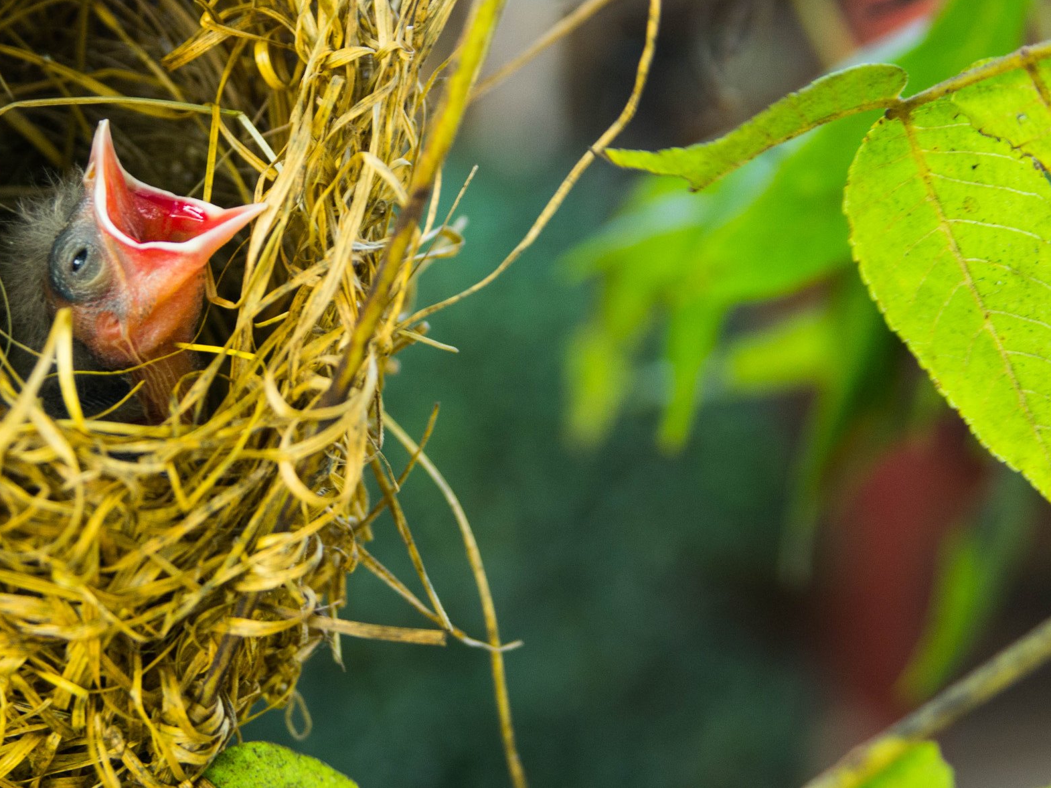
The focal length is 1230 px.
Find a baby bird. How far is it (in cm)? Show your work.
Pixel: (112, 281)
Edges: (106, 120), (110, 416)
Span in pixels = √((110 - 106)² + (416 - 120)²) = 296 px
Actual span ≈ 3.5 cm
Depth = focal length × actual span / span in pixels = 1230 × 3.5 / 296 = 14.5 cm
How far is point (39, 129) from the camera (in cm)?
16.6
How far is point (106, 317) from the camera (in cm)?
14.5
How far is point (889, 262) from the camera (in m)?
0.106
